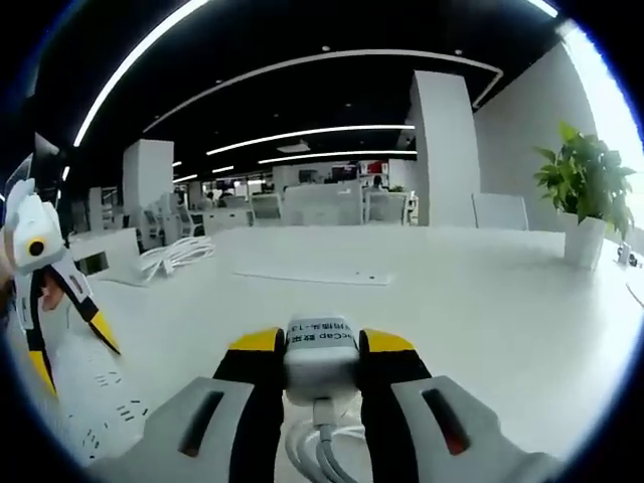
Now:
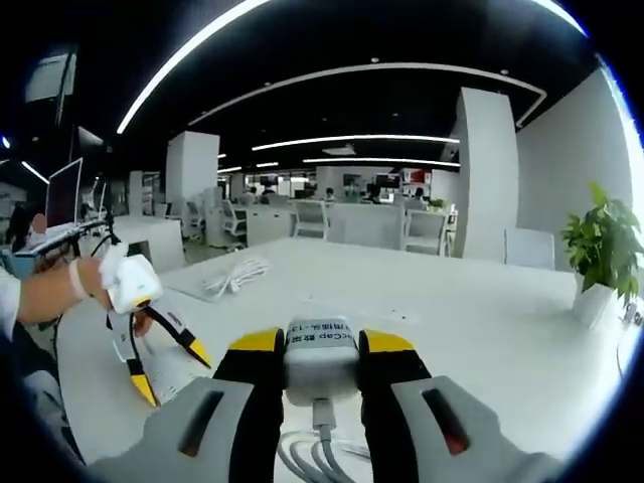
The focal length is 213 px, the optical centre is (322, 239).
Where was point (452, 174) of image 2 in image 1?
[409, 163]
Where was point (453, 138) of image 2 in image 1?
[408, 124]
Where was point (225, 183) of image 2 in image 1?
[183, 192]
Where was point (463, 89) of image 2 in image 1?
[416, 72]
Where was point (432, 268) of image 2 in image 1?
[398, 236]
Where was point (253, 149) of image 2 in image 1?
[207, 153]
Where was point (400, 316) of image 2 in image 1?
[368, 276]
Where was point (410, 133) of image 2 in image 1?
[364, 123]
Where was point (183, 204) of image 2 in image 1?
[141, 214]
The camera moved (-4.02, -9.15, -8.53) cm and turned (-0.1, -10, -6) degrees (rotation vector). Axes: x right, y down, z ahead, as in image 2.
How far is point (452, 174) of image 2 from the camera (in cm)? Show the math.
Match in image 1: (409, 163)
Lens distortion: too large to triangulate
Estimated depth ≈ 427.6 cm
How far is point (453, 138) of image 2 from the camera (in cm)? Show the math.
Match in image 1: (408, 124)
Lens distortion: too large to triangulate
Estimated depth ≈ 354.3 cm
